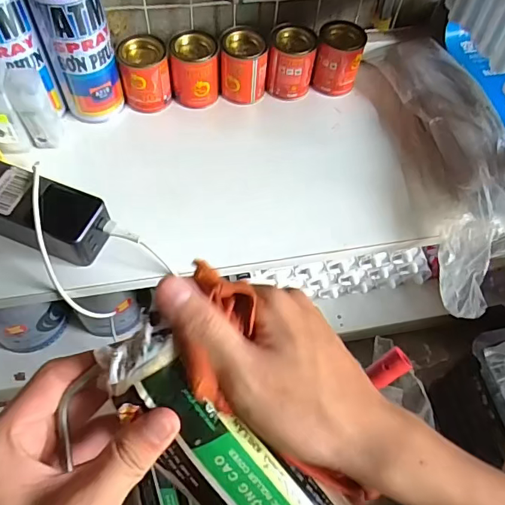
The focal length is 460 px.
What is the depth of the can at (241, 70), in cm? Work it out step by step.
Endpoints: (244, 25), (244, 105)
True size ≈ 9.3 cm
Apparent size = 105 − 25 = 80 px
Depth = focal length × true size ÷ apparent size = 460 × 9.3 ÷ 80 = 53.5 cm
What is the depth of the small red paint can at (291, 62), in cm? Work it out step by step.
Endpoints: (294, 24), (287, 100)
True size ≈ 9.2 cm
Apparent size = √((294 − 287)² + (100 − 24)²) = 76 px
Depth = focal length × true size ÷ apparent size = 460 × 9.2 ÷ 76 = 55.7 cm
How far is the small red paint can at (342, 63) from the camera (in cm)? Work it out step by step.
Endpoints: (348, 21), (327, 95)
True size ≈ 9.4 cm
Apparent size = √((348 − 327)² + (95 − 21)²) = 77 px
Depth = focal length × true size ÷ apparent size = 460 × 9.4 ÷ 77 = 56.2 cm
